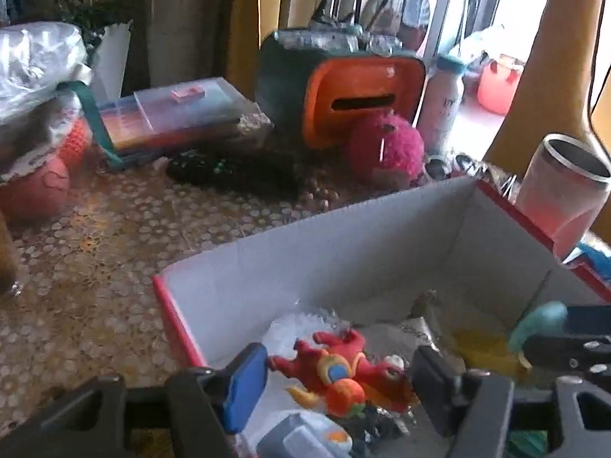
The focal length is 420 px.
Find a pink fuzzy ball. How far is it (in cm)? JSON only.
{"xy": [385, 150], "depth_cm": 49.0}
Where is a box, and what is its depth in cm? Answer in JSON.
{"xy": [451, 237], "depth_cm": 40.8}
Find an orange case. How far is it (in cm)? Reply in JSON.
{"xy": [347, 89], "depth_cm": 50.1}
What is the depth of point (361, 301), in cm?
38.2
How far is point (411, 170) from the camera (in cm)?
50.9
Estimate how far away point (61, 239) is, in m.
0.38
